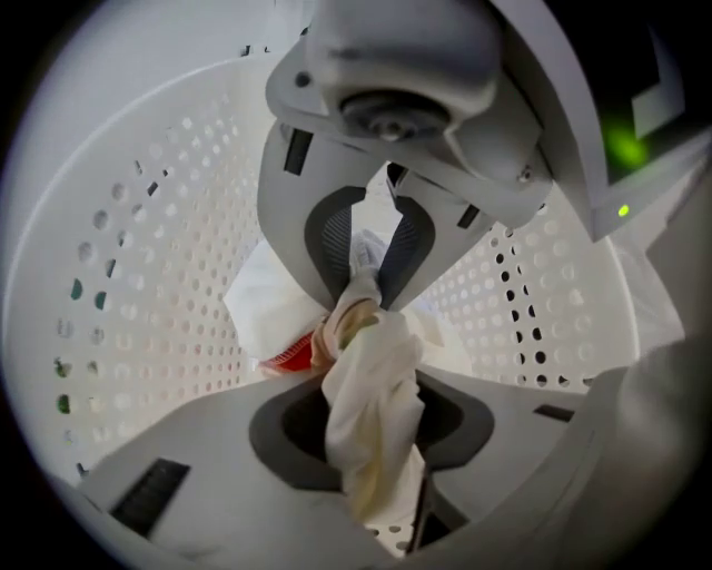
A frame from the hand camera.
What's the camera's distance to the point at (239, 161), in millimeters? 261 mm
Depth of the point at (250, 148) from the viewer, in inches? 11.1 in
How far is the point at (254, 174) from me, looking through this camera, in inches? 10.2 in
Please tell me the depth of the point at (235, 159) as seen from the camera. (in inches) 10.3 in
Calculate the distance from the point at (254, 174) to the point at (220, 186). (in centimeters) 6.8 cm
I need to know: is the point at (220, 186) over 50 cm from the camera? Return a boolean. false
